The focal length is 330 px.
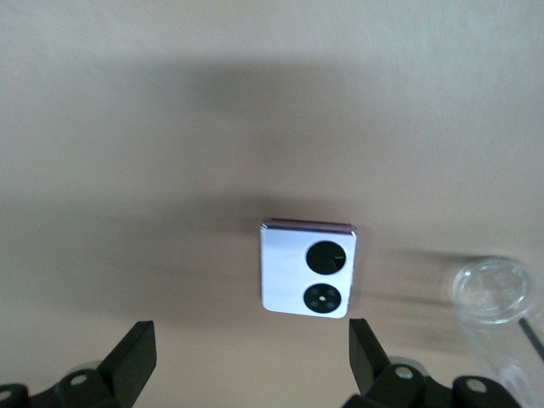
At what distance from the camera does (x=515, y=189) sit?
0.747 feet

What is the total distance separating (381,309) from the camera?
0.948 ft

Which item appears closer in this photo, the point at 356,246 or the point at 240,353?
the point at 356,246

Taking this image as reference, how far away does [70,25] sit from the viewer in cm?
23.6

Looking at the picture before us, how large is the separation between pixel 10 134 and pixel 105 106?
0.101 meters

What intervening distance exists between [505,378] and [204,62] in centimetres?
37.0

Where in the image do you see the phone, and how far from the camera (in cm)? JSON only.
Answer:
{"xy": [289, 270], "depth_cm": 27.6}

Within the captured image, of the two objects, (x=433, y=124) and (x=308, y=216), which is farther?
(x=308, y=216)

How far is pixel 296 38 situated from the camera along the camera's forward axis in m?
0.214

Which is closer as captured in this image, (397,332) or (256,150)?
(256,150)

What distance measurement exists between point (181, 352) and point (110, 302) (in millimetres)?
93

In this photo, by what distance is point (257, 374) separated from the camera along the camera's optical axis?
35.0 centimetres

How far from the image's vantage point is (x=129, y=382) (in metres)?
0.122

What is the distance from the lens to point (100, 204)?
0.296 m

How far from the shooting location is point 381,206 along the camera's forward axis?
0.250 metres

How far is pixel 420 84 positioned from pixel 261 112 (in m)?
0.108

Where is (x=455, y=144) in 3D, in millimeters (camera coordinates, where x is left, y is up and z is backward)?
(-124, 41, -223)

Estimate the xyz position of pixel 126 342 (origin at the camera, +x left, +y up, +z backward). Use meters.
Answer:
(0.057, -0.053, -0.127)
